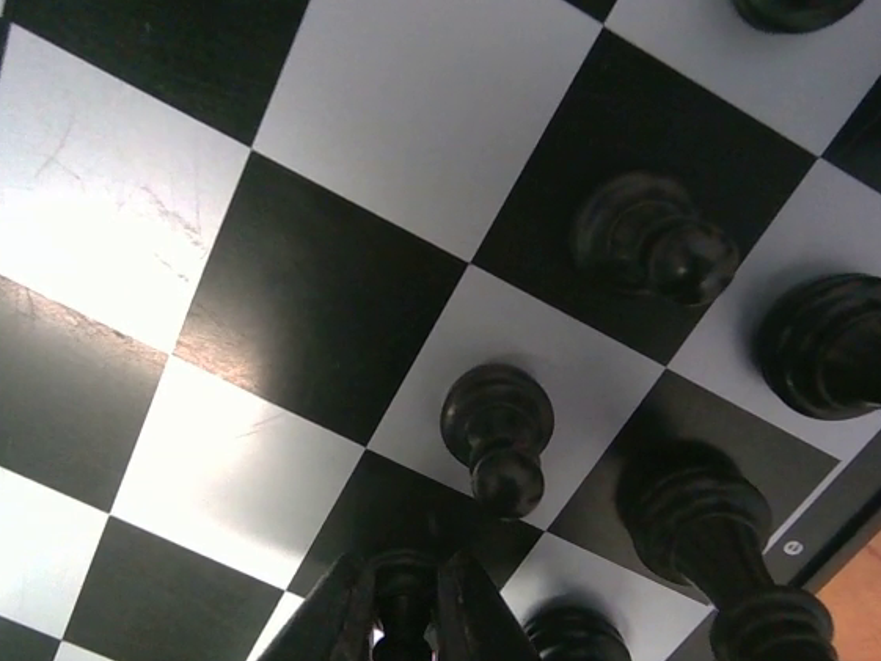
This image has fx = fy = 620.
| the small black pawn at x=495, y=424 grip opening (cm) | 1.4 |
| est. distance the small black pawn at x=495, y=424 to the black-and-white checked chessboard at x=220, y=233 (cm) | 4.4 |
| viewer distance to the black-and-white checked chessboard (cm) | 8.2 |
